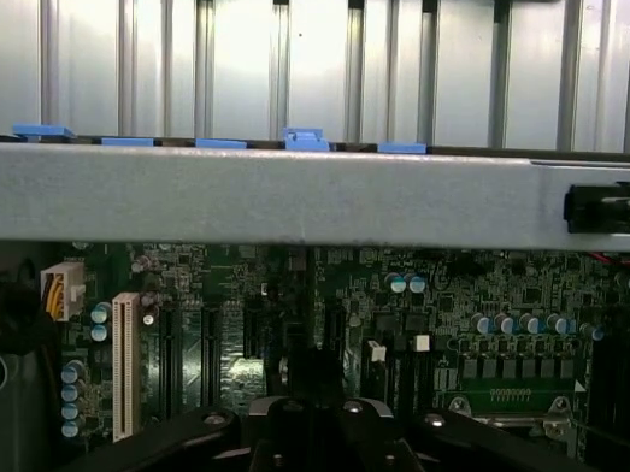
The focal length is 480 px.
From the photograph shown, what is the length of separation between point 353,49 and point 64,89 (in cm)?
15.2

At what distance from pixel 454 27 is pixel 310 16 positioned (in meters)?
0.08

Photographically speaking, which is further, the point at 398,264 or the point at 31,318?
the point at 398,264

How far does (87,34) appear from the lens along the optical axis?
231 millimetres

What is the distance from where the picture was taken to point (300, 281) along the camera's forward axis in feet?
0.78

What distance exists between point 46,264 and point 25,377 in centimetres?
5.3

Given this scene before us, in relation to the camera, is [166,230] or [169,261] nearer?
[166,230]

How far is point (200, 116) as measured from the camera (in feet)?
0.80

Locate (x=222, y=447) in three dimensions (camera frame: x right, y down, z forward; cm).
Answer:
(-1.9, 4.3, 9.6)

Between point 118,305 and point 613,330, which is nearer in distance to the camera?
point 118,305

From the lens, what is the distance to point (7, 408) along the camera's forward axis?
19.5 cm

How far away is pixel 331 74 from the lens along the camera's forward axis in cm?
25.0

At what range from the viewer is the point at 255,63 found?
244 mm

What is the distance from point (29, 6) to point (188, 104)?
0.09m

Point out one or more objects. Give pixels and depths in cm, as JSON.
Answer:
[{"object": "motherboard", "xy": [445, 301], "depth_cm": 24.7}]

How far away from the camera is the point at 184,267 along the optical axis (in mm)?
232

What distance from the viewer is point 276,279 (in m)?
0.24

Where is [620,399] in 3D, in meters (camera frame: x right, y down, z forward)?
(0.162, 0.087, 0.263)
